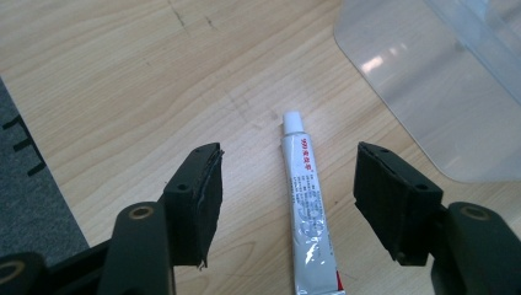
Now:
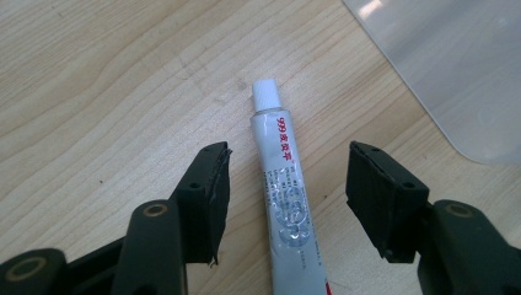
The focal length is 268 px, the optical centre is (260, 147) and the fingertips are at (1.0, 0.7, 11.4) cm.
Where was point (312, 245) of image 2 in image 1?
[326, 237]
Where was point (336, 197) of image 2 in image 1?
[344, 203]
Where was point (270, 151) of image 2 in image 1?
[295, 162]
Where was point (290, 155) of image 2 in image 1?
[310, 166]
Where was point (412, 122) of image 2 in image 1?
[403, 148]
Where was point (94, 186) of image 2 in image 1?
[160, 185]
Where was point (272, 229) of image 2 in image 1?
[295, 222]
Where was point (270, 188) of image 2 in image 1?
[295, 190]
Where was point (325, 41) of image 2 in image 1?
[336, 86]
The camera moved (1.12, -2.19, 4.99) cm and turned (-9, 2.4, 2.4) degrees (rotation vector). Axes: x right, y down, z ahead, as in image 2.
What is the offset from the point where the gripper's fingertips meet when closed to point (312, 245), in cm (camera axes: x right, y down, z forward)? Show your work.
In image 1: (326, 237)
Lens distortion: small
Corrected for the turn = (326, 237) rotated by (9, -2.4, -2.4) degrees = (315, 189)
Shift in y = 189 − 245 = -56 px
Pixels from centre = 189 − 147 = 42 px
Depth = (focal length × move down − pixels from centre × move ahead) ÷ shift = (268 × (-2.19) − 42 × 4.99) ÷ (-56) = (-586.92 − 209.58) ÷ (-56) = -796.5 ÷ (-56) = 14.2 cm
Right of the camera = (x − centre x) × depth ÷ focal length = (312 − 260) × 14.2 ÷ 268 = 2.8 cm
Down from the camera = (y − centre y) × depth ÷ focal length = (245 − 147) × 14.2 ÷ 268 = 5.2 cm
From the fingertips = (right, down, depth) − fingertips = (2.8, 5.2, 14.2) − (1.0, 0.7, 11.4) = (1.8, 4.5, 2.8) cm
Between the fingers? no
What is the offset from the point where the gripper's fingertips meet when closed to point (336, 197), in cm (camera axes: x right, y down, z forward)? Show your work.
In image 1: (344, 203)
Lens distortion: small
Corrected for the turn = (344, 203) rotated by (9, -2.4, -2.4) degrees = (332, 157)
Shift in y = 157 − 197 = -40 px
Pixels from centre = 157 − 147 = 10 px
Depth = (focal length × move down − pixels from centre × move ahead) ÷ shift = (268 × (-2.19) − 10 × 4.99) ÷ (-40) = (-586.92 − 49.9) ÷ (-40) = -636.82 ÷ (-40) = 15.9 cm
Right of the camera = (x − centre x) × depth ÷ focal length = (336 − 260) × 15.9 ÷ 268 = 4.5 cm
Down from the camera = (y − centre y) × depth ÷ focal length = (197 − 147) × 15.9 ÷ 268 = 3.0 cm
From the fingertips = (right, down, depth) − fingertips = (4.5, 3.0, 15.9) − (1.0, 0.7, 11.4) = (3.5, 2.3, 4.5) cm
Between the fingers? no
